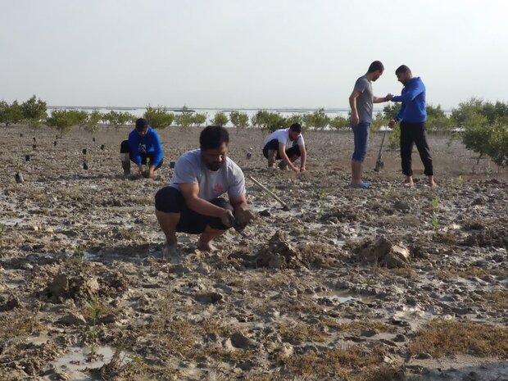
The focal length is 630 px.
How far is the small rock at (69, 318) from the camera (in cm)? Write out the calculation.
Edges: (57, 320), (85, 320)
Physical span ≈ 14.6 cm
Apparent span = 85 - 57 = 28 px
Distance from the camera = focal length · physical span / apparent span = 630 · 14.6 / 28 = 328.5 cm
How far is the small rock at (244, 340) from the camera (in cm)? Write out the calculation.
Edges: (232, 334), (254, 347)
Physical span ≈ 12.8 cm
Apparent span = √((254 - 232)² + (347 - 334)²) = 26 px
Distance from the camera = focal length · physical span / apparent span = 630 · 12.8 / 26 = 310.2 cm
